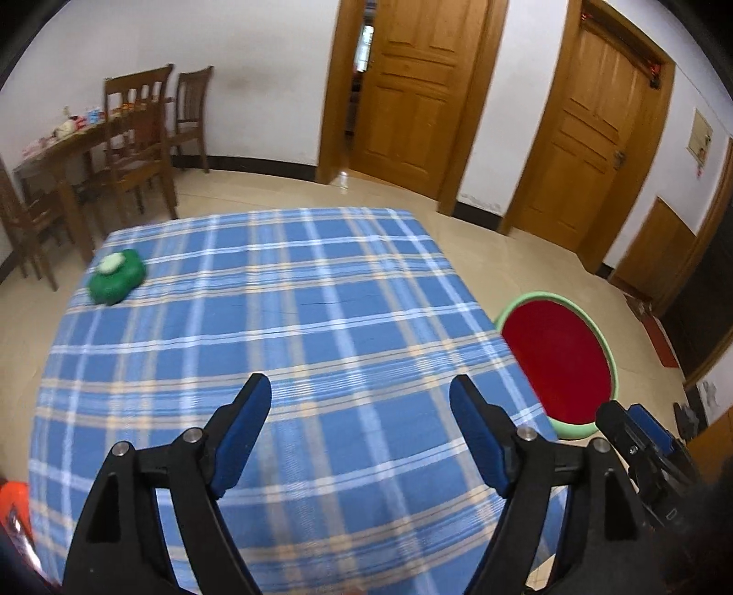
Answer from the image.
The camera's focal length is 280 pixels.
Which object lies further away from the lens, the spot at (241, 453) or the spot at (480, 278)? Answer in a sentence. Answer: Of the spot at (241, 453) and the spot at (480, 278), the one sitting further away is the spot at (480, 278).
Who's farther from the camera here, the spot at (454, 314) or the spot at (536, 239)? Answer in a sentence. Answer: From the camera's viewpoint, the farther of the spot at (454, 314) and the spot at (536, 239) is the spot at (536, 239).
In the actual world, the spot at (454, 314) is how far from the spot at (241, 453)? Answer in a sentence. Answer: Going straight from the spot at (454, 314) to the spot at (241, 453) covers 0.29 m.
